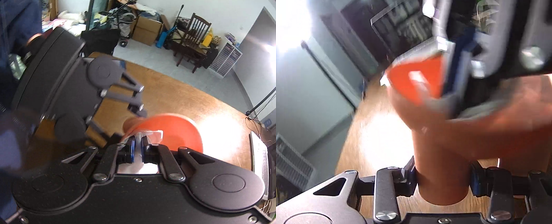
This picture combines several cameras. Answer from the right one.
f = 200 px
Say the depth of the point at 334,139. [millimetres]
About 3457 millimetres from the camera.
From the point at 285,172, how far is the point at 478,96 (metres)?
They're about 3.233 metres apart.
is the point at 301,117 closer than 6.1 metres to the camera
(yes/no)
Yes.
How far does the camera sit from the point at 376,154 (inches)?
Roughly 15.4 inches.
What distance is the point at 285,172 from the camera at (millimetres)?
That's 2436 millimetres.
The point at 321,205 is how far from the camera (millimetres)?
Looks like 65 millimetres.
